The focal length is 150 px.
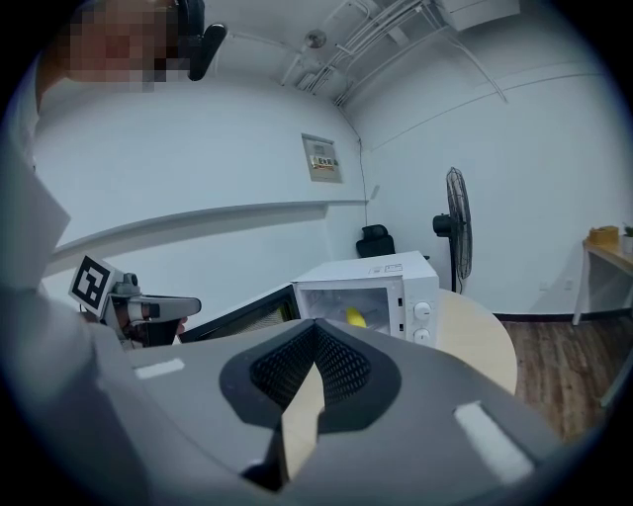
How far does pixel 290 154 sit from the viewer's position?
1226 millimetres

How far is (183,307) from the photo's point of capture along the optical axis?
16.2 cm

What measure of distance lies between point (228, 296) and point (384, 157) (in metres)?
2.168

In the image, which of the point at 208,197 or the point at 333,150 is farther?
the point at 333,150

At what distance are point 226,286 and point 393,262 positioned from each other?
3.718 ft

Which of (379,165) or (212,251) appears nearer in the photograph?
(212,251)

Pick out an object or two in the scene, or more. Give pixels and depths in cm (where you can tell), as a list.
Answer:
- corn (355,317): 47.2 cm
- microwave (371,272): 41.2 cm
- fan (455,232)

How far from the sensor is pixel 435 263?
1355 mm

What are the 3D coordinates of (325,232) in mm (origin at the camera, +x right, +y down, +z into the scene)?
(89, -168, 1569)

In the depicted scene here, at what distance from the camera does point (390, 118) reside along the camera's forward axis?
1323 mm

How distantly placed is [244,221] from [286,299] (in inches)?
36.15

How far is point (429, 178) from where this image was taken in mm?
1228

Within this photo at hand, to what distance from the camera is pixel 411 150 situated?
1.282 meters

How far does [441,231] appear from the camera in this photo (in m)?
0.883

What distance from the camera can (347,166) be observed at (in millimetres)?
1622

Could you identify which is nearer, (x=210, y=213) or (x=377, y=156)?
(x=210, y=213)

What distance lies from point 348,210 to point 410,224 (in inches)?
28.72

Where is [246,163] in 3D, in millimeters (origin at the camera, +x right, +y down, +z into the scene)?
(-555, -668, 1017)
